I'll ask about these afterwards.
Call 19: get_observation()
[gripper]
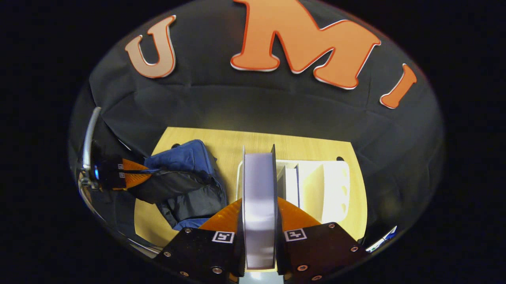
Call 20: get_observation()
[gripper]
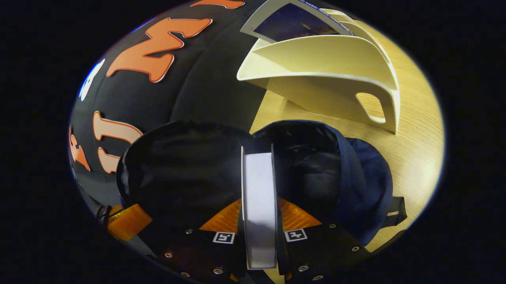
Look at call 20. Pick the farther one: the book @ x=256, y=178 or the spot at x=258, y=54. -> The more distant is the spot at x=258, y=54.
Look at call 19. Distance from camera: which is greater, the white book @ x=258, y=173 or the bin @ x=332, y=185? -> That would be the bin.
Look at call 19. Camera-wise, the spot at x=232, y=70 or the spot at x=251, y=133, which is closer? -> It looks like the spot at x=232, y=70 is nearer.
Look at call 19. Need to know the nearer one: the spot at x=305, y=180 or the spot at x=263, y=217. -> Pretty sure it's the spot at x=263, y=217.
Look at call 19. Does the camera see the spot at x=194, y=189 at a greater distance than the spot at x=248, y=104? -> no
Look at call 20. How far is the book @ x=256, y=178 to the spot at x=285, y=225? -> The distance is about 6.0 cm.
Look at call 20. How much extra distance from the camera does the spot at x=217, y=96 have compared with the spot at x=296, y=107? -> The spot at x=217, y=96 sits 6.4 cm further back.
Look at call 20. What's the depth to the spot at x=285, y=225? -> I'd estimate 8.2 cm.
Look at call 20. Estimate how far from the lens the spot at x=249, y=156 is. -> I'd say 13.6 cm.
